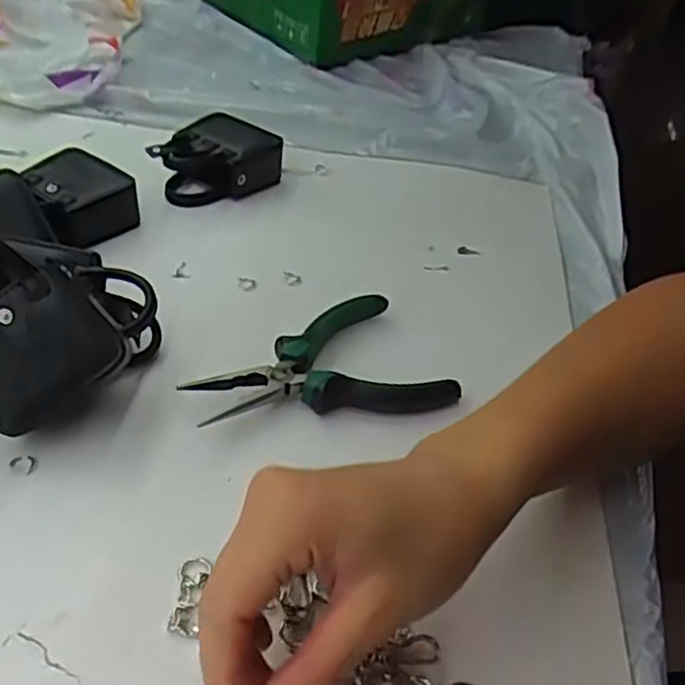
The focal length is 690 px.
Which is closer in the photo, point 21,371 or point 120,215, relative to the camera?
point 21,371

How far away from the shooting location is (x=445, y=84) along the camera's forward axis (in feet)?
2.557

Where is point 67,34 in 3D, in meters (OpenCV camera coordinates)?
(-0.291, -0.318, 0.753)

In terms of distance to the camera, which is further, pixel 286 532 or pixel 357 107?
pixel 357 107

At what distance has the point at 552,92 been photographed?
76.8 centimetres

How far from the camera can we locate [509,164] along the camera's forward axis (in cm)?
67.4

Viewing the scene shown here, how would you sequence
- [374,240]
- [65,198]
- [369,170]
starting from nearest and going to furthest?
1. [65,198]
2. [374,240]
3. [369,170]

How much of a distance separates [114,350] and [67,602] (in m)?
0.124

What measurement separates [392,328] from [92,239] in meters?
0.222

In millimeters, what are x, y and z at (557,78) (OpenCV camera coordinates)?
(220, -268, 789)

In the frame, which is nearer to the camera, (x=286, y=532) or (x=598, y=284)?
(x=286, y=532)

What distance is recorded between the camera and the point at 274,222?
21.32 inches

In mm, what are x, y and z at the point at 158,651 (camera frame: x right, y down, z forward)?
(-79, 132, 274)

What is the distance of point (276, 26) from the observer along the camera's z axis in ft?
2.643

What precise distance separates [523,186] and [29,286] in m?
0.454

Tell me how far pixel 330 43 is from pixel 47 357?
1.875ft

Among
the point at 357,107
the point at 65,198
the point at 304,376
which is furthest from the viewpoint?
the point at 357,107

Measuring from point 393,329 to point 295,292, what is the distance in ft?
0.250

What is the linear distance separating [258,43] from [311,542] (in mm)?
728

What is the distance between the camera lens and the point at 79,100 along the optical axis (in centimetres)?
66.1

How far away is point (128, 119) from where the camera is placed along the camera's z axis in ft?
2.196

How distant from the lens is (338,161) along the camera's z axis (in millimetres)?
634

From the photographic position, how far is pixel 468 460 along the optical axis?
10.44 inches
